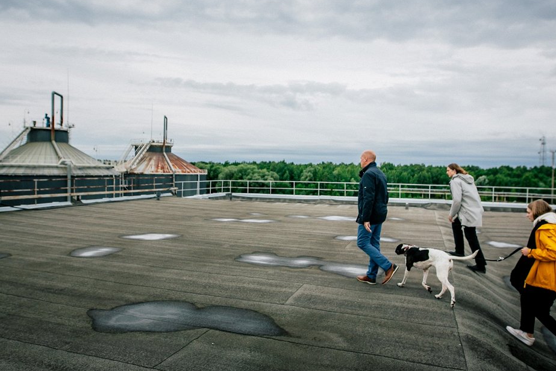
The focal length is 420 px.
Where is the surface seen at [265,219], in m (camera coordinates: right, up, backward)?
(-0.43, -1.14, -14.10)

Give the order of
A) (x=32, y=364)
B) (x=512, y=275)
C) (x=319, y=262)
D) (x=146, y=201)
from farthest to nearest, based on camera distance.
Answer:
(x=146, y=201)
(x=319, y=262)
(x=512, y=275)
(x=32, y=364)

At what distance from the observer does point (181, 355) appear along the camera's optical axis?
3.65 metres

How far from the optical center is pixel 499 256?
9493 millimetres

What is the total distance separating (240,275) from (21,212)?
10.6 meters

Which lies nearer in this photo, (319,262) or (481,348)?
(481,348)

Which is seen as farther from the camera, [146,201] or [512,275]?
[146,201]

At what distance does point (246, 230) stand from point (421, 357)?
7804 millimetres

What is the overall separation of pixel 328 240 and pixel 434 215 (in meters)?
9.39

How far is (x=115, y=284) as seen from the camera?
5765mm

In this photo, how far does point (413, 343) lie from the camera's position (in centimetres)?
403

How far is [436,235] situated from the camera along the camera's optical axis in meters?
11.4

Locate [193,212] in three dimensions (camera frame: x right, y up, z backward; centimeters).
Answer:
(-312, -101, -1544)

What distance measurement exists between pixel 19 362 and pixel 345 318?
123 inches

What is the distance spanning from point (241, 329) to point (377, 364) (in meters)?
1.39

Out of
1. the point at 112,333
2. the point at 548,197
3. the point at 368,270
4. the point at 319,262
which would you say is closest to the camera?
the point at 112,333

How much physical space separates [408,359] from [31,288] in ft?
15.5

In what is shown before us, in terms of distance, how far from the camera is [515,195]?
23661 mm

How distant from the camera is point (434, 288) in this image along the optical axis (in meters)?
5.94

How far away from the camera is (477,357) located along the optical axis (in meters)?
3.81

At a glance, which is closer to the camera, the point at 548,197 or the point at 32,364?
the point at 32,364

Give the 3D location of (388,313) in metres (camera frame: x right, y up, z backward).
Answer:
(1.26, -1.46, -4.83)

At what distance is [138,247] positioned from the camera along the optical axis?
8454mm
